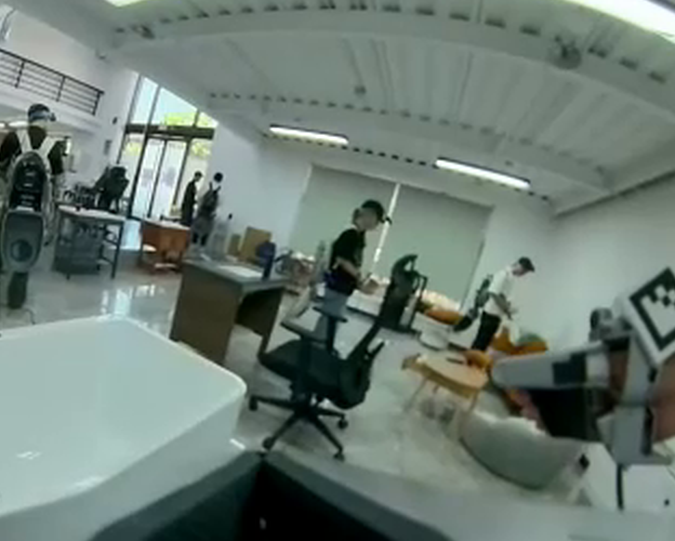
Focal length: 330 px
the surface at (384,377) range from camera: 3.33 m
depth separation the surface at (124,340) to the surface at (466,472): 0.88 m
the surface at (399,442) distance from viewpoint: 2.14 m
